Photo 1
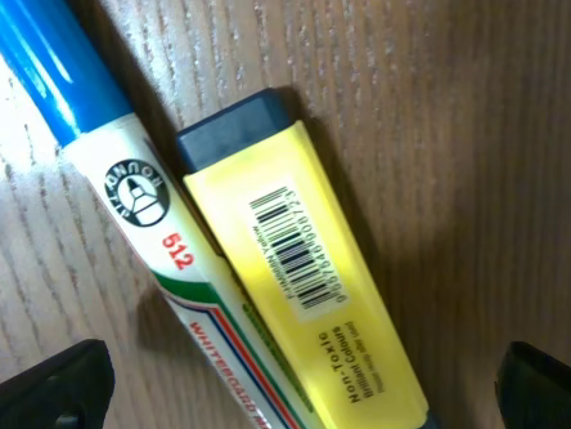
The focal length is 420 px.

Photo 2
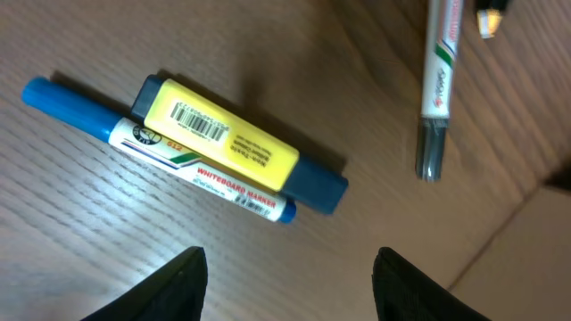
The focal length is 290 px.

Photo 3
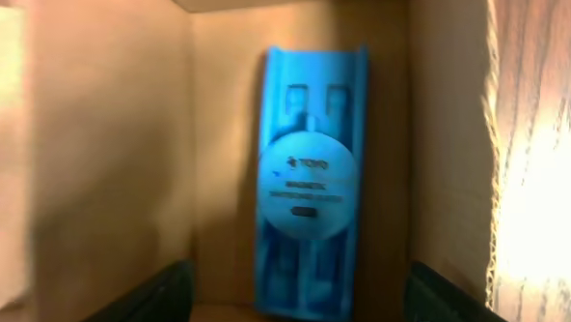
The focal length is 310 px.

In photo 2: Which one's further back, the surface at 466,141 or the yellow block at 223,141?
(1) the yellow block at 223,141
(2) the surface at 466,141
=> (2)
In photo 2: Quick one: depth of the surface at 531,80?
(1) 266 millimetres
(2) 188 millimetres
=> (2)
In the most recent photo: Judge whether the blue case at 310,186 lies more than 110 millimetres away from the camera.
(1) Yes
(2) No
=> (1)
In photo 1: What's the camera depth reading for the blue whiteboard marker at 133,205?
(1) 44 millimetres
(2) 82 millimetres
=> (2)
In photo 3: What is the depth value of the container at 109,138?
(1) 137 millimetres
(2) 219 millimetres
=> (1)
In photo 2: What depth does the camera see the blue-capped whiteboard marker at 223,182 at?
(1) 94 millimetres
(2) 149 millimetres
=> (2)
